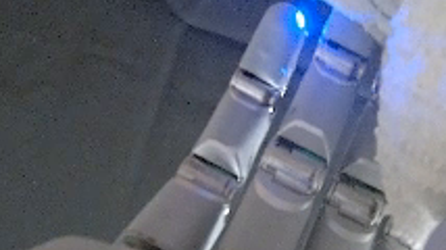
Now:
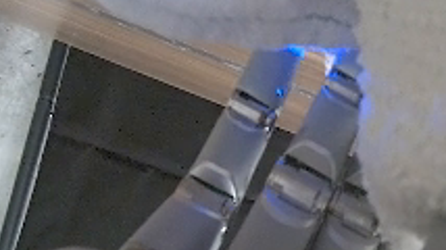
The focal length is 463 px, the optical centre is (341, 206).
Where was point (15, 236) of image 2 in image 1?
out of view
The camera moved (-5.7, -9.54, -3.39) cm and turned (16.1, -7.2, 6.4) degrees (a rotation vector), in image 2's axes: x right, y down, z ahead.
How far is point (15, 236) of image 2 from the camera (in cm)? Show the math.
Match in image 1: out of view, so can't triangulate
Depth by eye ≈ 61.4 cm
